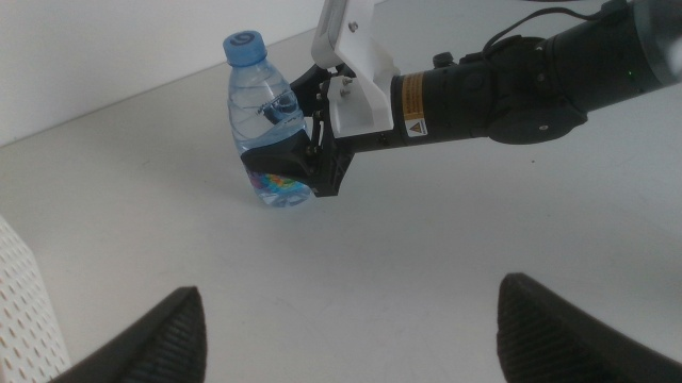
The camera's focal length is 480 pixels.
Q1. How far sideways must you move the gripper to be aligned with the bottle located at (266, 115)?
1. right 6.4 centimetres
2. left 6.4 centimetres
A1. 2.

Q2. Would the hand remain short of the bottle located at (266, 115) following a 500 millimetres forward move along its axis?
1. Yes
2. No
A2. 2.

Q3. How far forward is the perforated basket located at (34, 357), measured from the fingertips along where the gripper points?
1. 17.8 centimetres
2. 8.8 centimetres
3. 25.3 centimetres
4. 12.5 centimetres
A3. 1.

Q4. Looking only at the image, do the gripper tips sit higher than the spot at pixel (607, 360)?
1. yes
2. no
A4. 1.

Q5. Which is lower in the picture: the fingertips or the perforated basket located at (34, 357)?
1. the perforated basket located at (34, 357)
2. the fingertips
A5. 1.

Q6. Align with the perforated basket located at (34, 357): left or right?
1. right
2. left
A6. 2.

